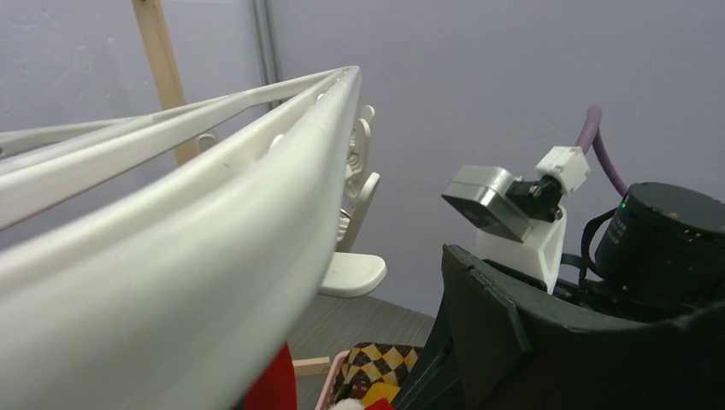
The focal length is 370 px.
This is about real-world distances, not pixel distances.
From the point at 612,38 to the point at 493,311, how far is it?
1.651 feet

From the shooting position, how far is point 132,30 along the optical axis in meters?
0.504

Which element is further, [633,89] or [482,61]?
[482,61]

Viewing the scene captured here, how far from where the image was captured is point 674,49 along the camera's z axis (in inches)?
16.53

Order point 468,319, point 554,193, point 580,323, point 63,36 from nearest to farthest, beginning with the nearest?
point 580,323 < point 468,319 < point 554,193 < point 63,36

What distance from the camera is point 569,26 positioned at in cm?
46.1

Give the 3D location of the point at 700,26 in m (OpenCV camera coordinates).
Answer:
(0.372, -0.198, 0.402)

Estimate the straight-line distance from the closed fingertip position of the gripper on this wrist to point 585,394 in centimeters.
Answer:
10.0

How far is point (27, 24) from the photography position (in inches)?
16.56

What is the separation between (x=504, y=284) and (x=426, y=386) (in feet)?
0.395

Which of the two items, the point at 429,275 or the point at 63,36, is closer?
the point at 63,36

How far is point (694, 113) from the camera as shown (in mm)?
431

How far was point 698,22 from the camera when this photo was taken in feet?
1.318

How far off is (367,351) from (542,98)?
0.425m

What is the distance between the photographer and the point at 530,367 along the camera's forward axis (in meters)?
0.071

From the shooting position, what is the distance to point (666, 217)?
0.186 meters

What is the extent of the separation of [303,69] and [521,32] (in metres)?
0.382

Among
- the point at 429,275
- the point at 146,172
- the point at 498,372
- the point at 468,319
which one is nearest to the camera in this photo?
the point at 498,372

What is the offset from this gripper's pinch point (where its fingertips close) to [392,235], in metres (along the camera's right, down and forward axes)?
(0.063, 0.037, 0.577)

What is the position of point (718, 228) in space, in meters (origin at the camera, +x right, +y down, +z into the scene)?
(0.174, 0.010, 0.179)

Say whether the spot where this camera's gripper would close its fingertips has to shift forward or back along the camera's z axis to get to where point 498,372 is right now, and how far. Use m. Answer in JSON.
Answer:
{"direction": "back", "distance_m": 0.061}

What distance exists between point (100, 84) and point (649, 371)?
615 mm

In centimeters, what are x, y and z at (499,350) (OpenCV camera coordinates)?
(3.3, 3.4, 8.7)

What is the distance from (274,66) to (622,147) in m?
0.590

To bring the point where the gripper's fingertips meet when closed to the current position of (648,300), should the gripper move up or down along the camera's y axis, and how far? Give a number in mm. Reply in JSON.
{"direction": "down", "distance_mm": 34}

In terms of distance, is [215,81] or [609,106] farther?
[215,81]

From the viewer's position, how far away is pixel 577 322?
6.8cm
